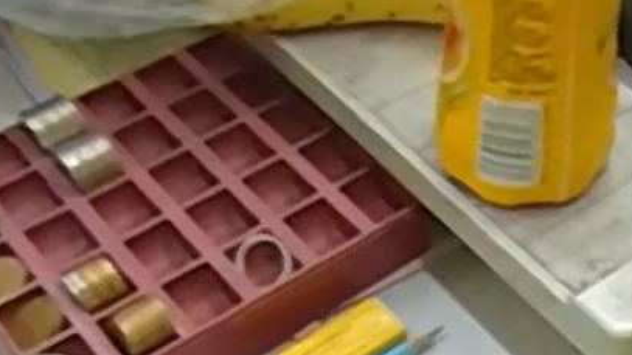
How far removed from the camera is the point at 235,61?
0.519 m

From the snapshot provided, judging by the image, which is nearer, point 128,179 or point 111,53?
point 128,179

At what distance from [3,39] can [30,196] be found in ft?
0.447

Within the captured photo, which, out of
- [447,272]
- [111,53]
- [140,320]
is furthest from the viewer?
[111,53]

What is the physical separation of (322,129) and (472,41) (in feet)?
0.396

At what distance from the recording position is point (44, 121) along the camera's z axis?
486mm

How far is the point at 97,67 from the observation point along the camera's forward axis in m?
0.568

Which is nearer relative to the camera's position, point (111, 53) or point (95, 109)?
point (95, 109)

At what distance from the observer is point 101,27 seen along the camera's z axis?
0.472 metres

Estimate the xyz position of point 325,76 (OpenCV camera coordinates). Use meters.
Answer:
(0.004, -0.039, 0.466)

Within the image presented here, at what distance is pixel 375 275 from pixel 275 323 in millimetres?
44

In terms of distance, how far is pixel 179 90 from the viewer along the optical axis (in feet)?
1.660

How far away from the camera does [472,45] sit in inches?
14.90

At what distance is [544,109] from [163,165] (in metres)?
0.164

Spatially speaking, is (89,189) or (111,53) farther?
(111,53)

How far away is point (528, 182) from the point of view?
15.65 inches

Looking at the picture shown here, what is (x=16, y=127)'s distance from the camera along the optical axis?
0.491 m

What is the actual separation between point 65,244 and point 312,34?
12.8cm

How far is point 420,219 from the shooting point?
1.473 ft

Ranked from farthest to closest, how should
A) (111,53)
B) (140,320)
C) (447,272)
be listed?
(111,53), (447,272), (140,320)

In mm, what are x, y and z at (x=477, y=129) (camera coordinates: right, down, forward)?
(54, -16, 394)

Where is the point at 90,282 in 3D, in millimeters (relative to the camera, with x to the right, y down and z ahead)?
(-78, 37, 422)

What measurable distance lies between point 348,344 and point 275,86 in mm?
128
